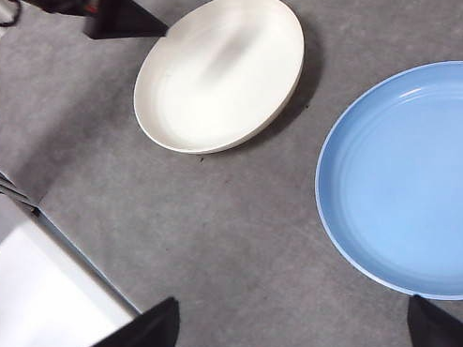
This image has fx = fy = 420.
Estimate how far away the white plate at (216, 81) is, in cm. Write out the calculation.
True size: about 19.7 cm
Edge pixels: (155, 140), (287, 8)
Size in pixels = sqrt((287 - 155)^2 + (140 - 8)^2) = 187 px
Distance = focal length * true size / size in pixels = 420 * 19.7 / 187 = 44.2 cm
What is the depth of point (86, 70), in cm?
56.1
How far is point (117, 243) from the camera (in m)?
0.433
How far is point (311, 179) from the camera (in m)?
0.388
